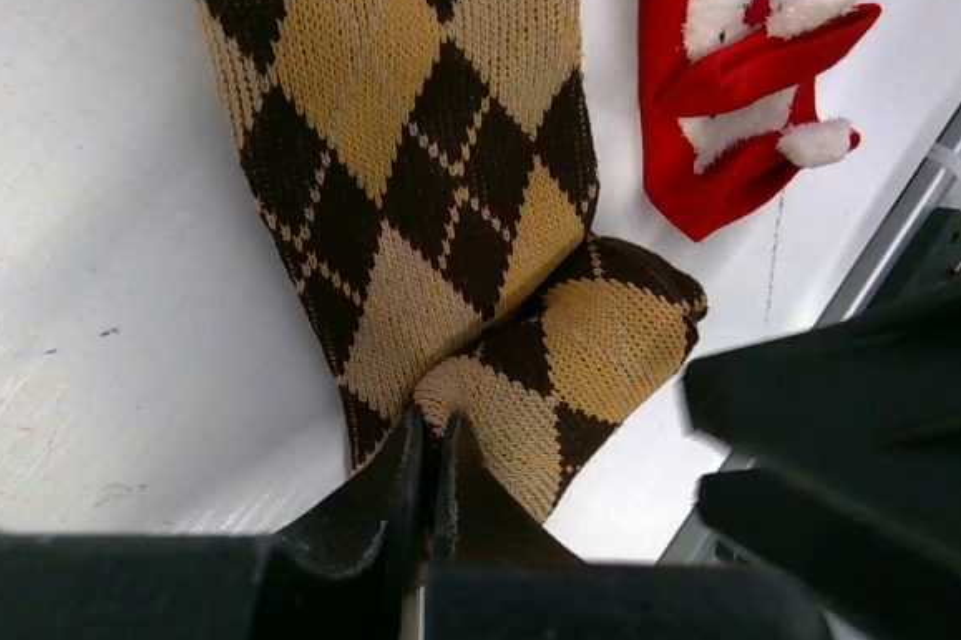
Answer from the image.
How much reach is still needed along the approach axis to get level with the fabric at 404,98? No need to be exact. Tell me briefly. The approach-axis offset between the TCP and the fabric at 404,98 is 0.03 m.
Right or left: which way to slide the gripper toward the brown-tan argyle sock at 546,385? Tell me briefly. To line up with the brown-tan argyle sock at 546,385, the gripper must shift right.
